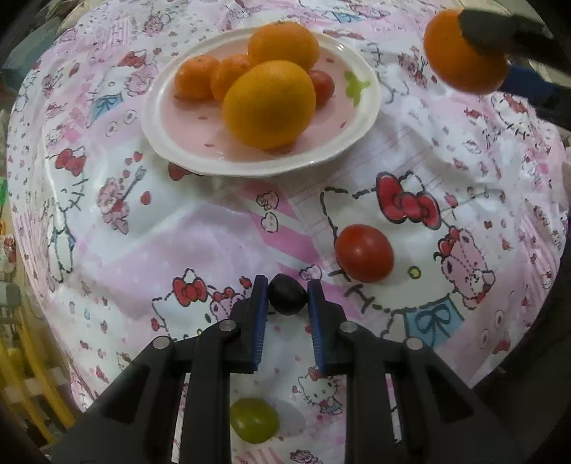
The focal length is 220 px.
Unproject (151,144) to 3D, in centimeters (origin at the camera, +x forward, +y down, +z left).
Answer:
(13.0, -6.1, 9.8)

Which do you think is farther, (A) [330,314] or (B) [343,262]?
(B) [343,262]

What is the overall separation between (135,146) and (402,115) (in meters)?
0.22

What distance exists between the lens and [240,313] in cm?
8.7

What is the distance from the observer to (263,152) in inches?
5.43

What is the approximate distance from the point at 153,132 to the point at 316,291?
0.531 feet

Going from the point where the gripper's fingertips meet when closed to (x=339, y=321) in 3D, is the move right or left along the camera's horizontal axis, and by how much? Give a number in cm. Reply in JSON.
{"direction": "right", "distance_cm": 2.2}

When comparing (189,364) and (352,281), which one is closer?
(189,364)

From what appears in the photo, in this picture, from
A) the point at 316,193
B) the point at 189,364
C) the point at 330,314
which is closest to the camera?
the point at 189,364

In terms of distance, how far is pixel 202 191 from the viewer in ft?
0.46

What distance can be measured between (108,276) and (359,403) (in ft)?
0.55

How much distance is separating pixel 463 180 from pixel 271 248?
0.528 feet

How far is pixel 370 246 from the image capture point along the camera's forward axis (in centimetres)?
11.6

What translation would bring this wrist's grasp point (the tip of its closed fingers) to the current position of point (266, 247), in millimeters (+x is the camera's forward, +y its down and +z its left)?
(5, -23, 13)

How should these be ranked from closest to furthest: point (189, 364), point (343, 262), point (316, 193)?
point (189, 364) < point (343, 262) < point (316, 193)

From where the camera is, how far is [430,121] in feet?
0.51

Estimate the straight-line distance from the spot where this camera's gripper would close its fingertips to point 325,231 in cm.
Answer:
4.2

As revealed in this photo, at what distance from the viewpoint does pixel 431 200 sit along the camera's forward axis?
13.8cm

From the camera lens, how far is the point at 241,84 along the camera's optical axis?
104 millimetres

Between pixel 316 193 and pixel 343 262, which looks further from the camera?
pixel 316 193

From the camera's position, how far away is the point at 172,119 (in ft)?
0.49

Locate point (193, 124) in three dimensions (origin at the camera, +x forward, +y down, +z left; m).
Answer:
(0.151, -0.084, 0.075)

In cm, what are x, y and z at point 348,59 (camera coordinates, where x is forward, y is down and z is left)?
(15.0, -15.4, -5.6)

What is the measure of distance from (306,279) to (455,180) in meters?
0.14

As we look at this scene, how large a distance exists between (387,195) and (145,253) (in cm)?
17.2

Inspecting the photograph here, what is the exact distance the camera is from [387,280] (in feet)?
0.43

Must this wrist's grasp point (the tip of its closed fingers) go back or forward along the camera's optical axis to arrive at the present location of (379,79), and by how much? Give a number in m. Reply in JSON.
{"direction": "forward", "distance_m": 0.032}
